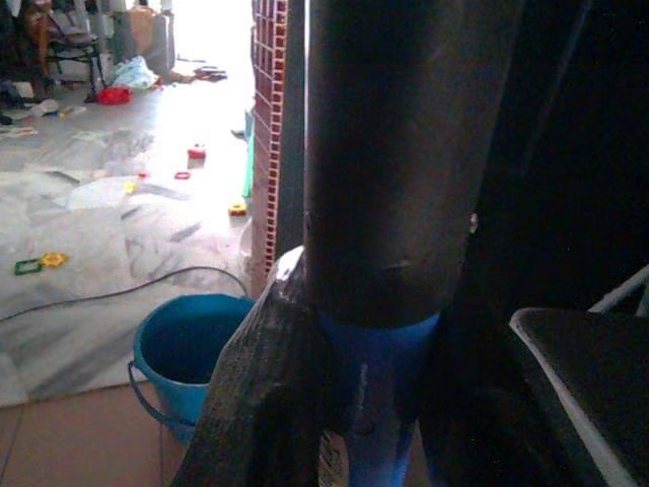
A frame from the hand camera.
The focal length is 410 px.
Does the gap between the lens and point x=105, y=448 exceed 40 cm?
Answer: yep
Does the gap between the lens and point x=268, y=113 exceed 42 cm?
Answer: yep
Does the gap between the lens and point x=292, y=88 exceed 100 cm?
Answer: nope
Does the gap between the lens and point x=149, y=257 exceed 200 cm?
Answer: nope
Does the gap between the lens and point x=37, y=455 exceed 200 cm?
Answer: nope
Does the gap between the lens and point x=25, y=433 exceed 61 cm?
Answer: yep
